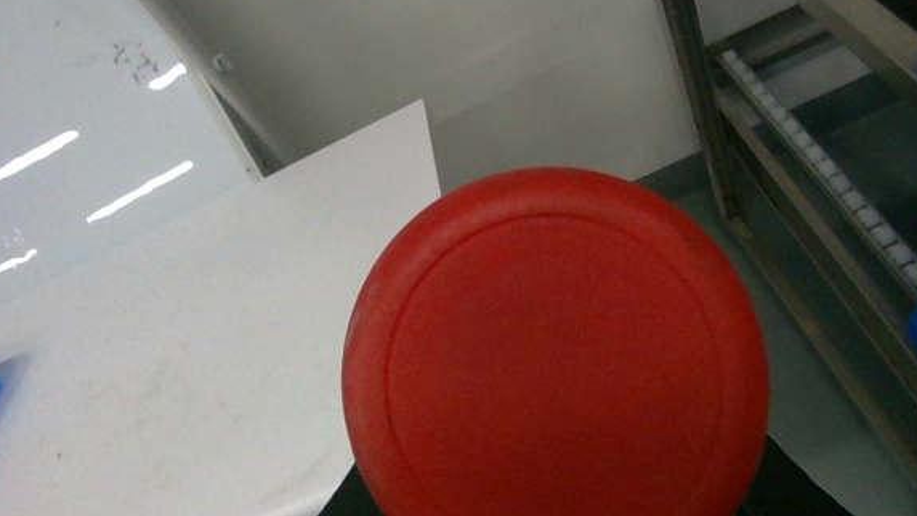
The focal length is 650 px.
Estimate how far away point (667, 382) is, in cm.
6.4
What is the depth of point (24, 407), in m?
0.705
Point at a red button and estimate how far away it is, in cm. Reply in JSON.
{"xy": [558, 361], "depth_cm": 6.4}
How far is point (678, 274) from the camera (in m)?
0.064
